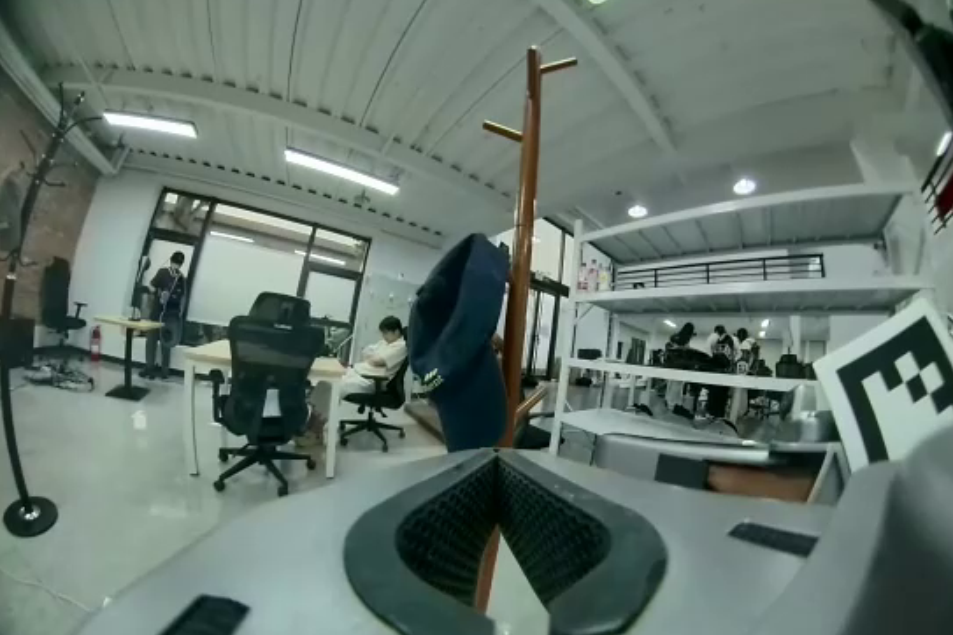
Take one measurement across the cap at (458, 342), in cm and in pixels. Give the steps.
True span ≈ 10.3 cm
Endpoints: (407, 341), (492, 343)
Span in the image = sqrt((492 - 407)^2 + (343 - 341)^2) = 85 px
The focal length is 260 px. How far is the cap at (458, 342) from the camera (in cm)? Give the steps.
Depth = focal length * true span / span in the image = 260 * 10.3 / 85 = 31.5 cm
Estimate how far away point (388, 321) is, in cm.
243.0
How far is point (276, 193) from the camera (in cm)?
298.0
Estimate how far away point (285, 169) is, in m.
2.654
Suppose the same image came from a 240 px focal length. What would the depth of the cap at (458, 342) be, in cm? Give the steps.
Depth = focal length * true span / span in the image = 240 * 10.3 / 85 = 29.1 cm
